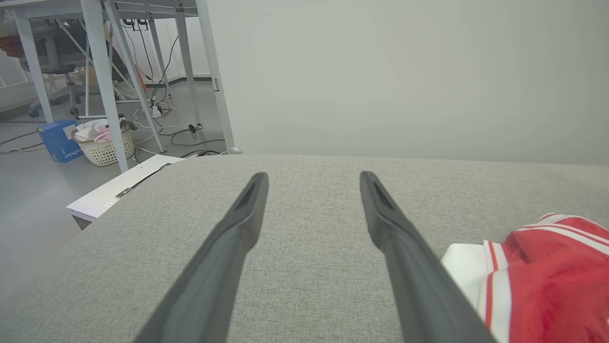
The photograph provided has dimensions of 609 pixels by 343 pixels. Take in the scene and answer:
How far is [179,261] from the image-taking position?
0.24 metres

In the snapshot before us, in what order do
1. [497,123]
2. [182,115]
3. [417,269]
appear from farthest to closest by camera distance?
[182,115]
[497,123]
[417,269]

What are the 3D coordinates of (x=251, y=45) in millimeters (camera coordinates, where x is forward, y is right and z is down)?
(576, -130, -294)

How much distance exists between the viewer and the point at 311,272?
22.5 centimetres

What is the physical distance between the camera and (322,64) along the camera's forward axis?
0.57 meters

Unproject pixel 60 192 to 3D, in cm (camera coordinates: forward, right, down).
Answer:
(102.3, -113.0, 13.5)

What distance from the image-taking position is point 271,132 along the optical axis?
2.282 ft

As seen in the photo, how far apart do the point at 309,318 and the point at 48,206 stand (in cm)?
132.3

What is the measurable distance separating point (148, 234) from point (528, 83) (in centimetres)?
79.1

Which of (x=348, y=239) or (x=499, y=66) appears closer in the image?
(x=348, y=239)

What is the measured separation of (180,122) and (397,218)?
6.339 ft

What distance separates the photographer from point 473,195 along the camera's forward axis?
1.024 ft

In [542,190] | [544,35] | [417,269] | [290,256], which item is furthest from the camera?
[544,35]

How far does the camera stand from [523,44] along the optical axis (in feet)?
1.55

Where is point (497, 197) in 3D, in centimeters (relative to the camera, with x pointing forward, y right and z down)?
(30.8, 26.3, 4.7)

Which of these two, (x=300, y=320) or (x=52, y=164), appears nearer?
(x=300, y=320)

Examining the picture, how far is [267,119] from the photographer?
2.216 feet

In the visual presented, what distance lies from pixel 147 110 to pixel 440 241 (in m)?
1.39

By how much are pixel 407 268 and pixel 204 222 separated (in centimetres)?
27.8

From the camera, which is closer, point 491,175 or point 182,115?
point 491,175

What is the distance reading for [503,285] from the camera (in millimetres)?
163

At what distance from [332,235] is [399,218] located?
0.19 meters

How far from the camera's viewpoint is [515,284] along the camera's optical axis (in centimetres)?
16.0
